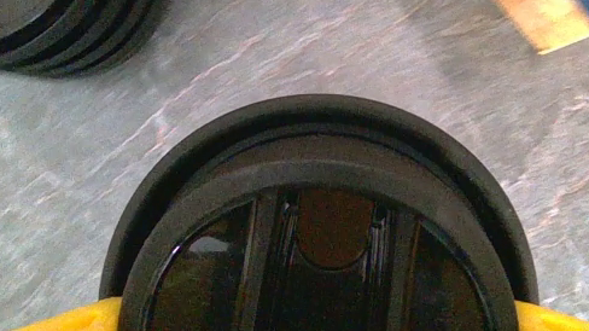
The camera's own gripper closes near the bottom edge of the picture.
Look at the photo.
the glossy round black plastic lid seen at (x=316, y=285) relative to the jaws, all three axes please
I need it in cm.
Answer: 0.1 cm to the left, 1.2 cm up and 0.2 cm back in the hand's frame.
